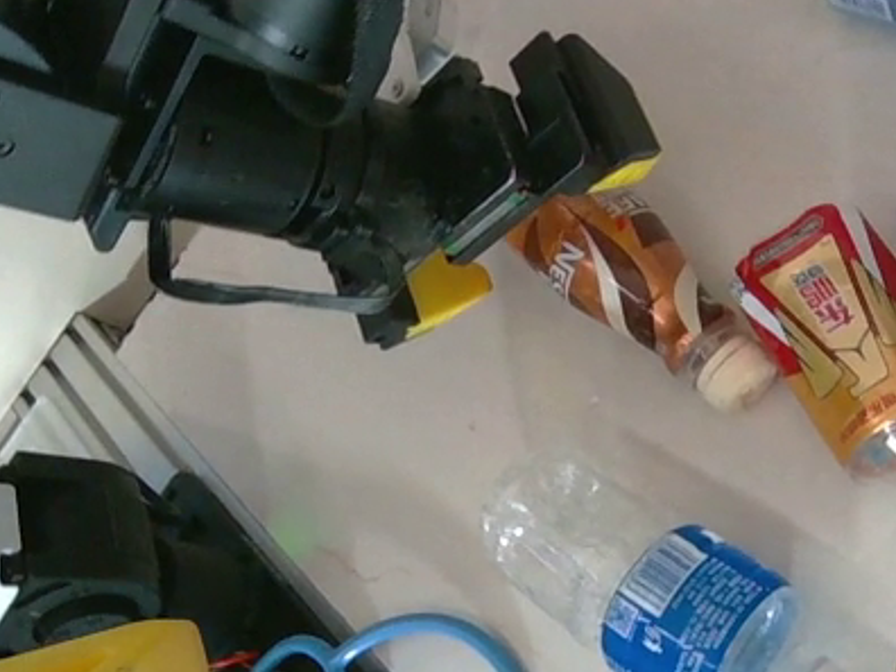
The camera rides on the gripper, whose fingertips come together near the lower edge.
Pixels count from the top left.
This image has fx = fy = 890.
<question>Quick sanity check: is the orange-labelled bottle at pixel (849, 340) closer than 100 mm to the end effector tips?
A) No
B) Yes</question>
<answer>A) No</answer>
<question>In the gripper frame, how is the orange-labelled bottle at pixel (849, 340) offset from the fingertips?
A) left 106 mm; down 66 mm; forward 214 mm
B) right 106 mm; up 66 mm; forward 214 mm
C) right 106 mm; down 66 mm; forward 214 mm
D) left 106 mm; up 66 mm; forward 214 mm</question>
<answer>C) right 106 mm; down 66 mm; forward 214 mm</answer>
